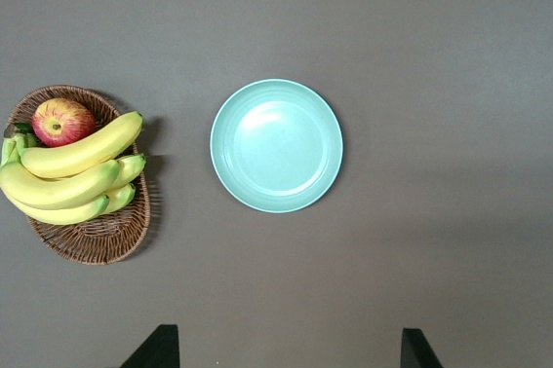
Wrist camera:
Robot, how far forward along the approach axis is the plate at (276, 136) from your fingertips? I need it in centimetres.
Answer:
42.6 centimetres
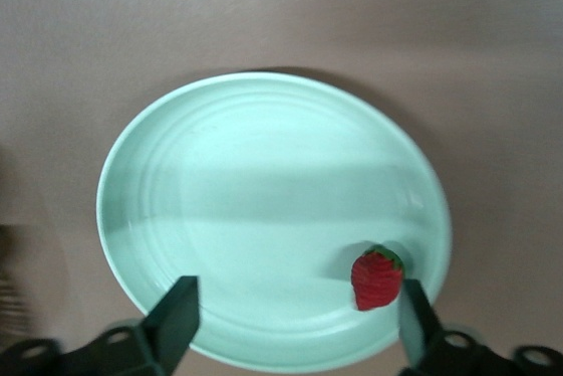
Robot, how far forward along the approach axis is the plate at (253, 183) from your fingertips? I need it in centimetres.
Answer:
6.1 centimetres
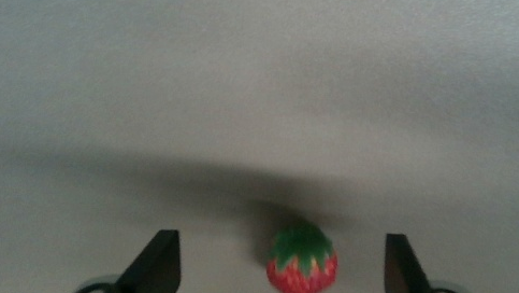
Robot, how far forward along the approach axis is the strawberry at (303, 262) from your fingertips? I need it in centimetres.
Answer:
0.7 centimetres
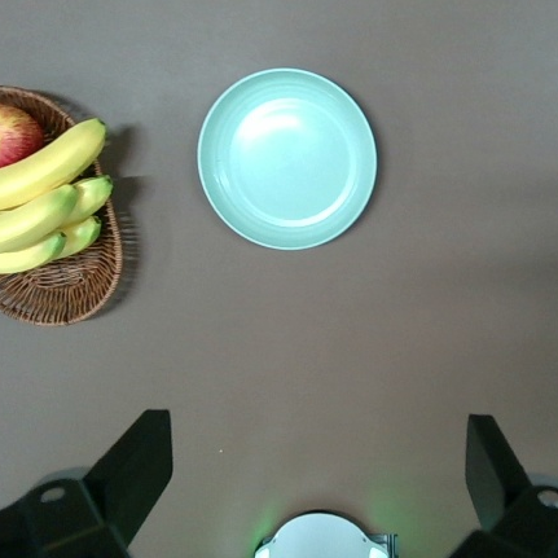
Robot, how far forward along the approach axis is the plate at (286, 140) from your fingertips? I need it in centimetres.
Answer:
41.6 centimetres
